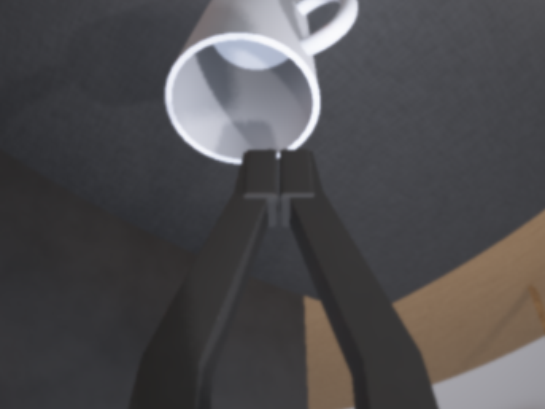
[INFO] the mug at pixel (248, 75) z-depth (mm): 273
[INFO] depth of the spot at pixel (385, 116) (mm): 318
[INFO] the mug at pixel (248, 75) distance from the spot at pixel (185, 105) (mm): 91
[INFO] depth reading for the spot at pixel (64, 284) (mm): 516
[INFO] measured depth of the spot at pixel (436, 175) (mm): 376
[INFO] camera-to-spot at pixel (65, 217) distance (mm): 573
[INFO] direct distance the spot at pixel (385, 116)–the spot at pixel (504, 145) (mm): 154
